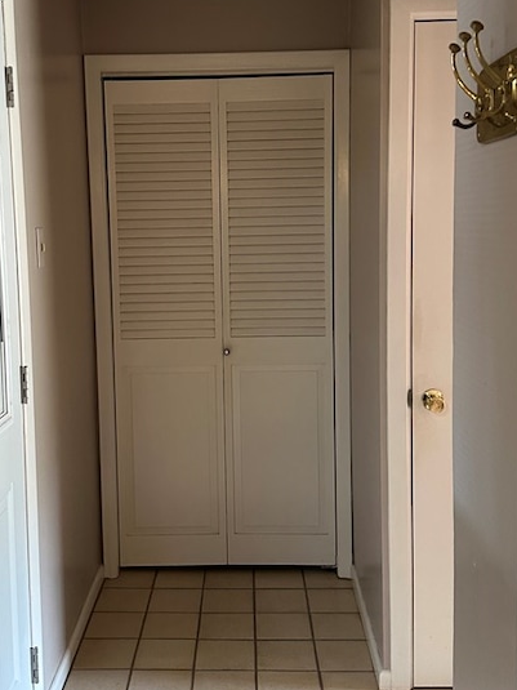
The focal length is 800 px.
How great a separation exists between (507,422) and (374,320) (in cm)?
160

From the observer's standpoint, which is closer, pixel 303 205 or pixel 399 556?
pixel 399 556

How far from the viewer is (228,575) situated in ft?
11.2

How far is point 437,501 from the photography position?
2.53 metres

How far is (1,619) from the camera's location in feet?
6.53

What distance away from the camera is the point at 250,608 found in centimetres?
314

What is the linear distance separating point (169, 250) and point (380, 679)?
1.73 m

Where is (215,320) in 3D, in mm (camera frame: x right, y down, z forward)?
(-175, -102, 3289)

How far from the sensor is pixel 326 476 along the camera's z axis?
11.1ft

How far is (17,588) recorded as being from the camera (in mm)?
2117

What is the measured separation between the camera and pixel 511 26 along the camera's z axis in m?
1.01

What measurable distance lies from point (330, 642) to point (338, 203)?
163 cm

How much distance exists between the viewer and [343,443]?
10.9 feet

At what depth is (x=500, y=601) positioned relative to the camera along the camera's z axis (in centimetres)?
112

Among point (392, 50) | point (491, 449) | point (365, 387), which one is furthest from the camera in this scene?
point (365, 387)

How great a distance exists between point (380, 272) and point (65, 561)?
1.41 m

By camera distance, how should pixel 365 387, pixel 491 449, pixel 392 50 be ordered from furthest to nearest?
pixel 365 387
pixel 392 50
pixel 491 449

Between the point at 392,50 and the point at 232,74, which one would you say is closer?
the point at 392,50

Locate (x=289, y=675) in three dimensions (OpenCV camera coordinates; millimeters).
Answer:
(98, 1069, 2672)

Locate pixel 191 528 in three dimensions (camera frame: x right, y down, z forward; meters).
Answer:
(-0.28, 0.77, 3.42)

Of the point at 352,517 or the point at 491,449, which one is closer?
the point at 491,449

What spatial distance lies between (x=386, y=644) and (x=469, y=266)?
171cm

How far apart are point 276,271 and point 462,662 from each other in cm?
206
